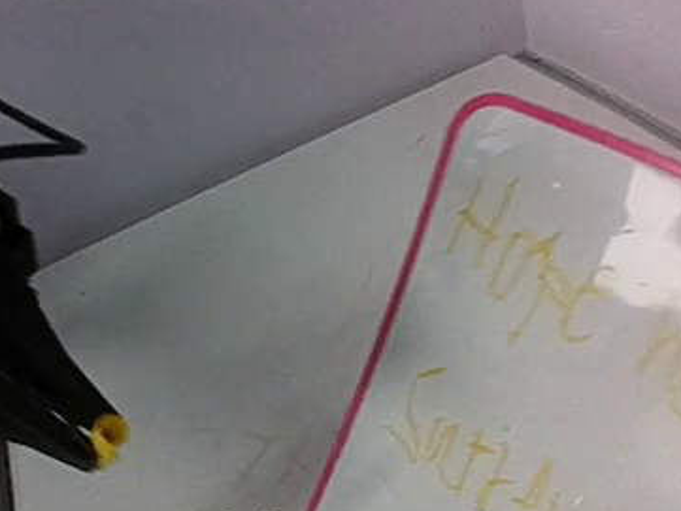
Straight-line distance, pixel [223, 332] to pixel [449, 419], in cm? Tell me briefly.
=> The segment joining pixel [223, 332] and pixel [449, 419] has a length of 30.6 cm.
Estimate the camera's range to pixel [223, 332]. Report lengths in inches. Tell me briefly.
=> From the viewpoint of this photo, pixel [223, 332] is 22.2 in away.
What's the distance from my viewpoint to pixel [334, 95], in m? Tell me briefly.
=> Pixel [334, 95] sits 0.774 m from the camera.
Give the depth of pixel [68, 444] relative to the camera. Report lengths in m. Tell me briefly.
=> The depth of pixel [68, 444] is 0.207 m.
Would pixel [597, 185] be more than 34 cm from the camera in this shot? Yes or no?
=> no
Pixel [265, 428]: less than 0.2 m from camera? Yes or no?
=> no
